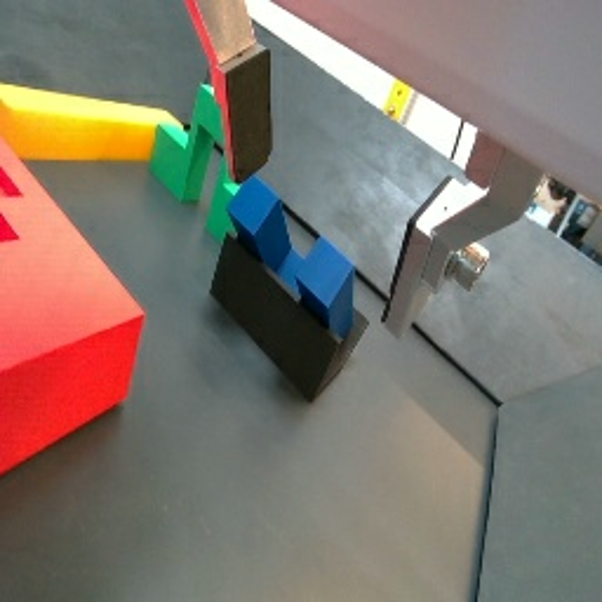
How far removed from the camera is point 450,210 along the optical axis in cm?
9.8

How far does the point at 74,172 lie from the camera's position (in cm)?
36.1

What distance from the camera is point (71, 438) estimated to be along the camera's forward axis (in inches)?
7.56

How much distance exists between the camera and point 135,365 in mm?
241

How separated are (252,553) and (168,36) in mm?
575

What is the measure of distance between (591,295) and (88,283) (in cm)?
55.9

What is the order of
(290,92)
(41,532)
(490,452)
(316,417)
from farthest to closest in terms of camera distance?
1. (290,92)
2. (490,452)
3. (316,417)
4. (41,532)

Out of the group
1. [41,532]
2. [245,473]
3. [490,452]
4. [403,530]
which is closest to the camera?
[41,532]

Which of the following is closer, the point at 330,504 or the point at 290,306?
the point at 330,504

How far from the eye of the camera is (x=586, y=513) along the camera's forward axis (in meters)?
0.266

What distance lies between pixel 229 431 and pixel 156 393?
5.0 cm

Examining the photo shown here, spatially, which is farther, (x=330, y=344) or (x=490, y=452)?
(x=490, y=452)

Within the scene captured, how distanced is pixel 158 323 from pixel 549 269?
1.592 feet

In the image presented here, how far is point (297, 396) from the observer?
294mm

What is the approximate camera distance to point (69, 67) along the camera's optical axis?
434 millimetres

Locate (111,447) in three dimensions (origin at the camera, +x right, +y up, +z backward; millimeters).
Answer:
(-99, -59, -199)

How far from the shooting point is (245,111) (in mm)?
144

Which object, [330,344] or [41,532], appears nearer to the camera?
[41,532]

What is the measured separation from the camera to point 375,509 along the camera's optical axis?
0.253 meters

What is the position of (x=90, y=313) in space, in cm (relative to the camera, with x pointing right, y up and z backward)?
(-9.9, -0.4, -17.7)

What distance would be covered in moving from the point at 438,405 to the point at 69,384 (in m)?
0.334

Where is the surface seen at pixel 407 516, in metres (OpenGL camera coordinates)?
(0.081, -0.114, -0.261)

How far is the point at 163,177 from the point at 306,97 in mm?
282
